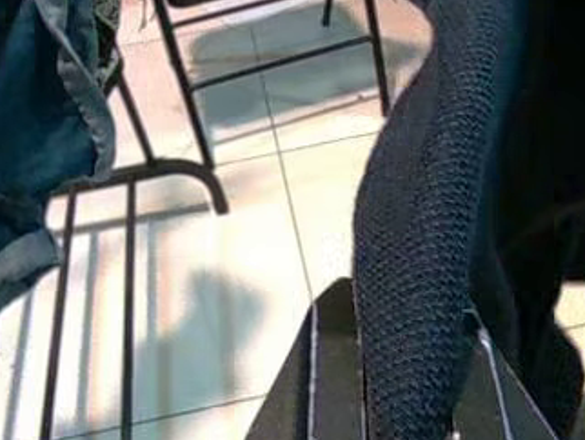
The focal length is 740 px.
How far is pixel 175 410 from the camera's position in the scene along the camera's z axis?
3.703 ft

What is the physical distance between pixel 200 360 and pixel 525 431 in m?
1.144

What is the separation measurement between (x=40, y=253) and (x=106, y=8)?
0.640ft

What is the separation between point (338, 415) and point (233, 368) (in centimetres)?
111.9

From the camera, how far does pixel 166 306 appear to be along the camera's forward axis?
127.7 centimetres

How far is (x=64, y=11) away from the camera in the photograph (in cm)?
52.0

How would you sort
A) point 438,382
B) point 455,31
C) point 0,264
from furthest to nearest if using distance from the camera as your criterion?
point 0,264 → point 455,31 → point 438,382

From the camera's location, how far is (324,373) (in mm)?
78

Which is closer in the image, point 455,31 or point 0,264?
point 455,31

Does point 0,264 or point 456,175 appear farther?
point 0,264

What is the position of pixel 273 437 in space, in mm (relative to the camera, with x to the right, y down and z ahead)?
(-2, 22, 76)

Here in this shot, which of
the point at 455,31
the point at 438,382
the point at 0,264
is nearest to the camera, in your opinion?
the point at 438,382

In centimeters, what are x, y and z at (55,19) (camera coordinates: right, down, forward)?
(-16.2, -13.8, 51.1)

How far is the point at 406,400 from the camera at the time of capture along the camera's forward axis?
0.239ft

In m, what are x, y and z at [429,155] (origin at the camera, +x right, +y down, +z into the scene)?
(0.016, -0.007, 0.084)

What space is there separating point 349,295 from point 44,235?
0.504m

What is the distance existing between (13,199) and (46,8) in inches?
5.26

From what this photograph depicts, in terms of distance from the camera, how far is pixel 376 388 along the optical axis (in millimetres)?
75

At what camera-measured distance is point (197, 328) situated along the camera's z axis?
1234mm

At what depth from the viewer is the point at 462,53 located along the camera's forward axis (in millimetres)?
95

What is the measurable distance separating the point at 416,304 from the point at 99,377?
1.187 meters

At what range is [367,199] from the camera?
0.091 meters
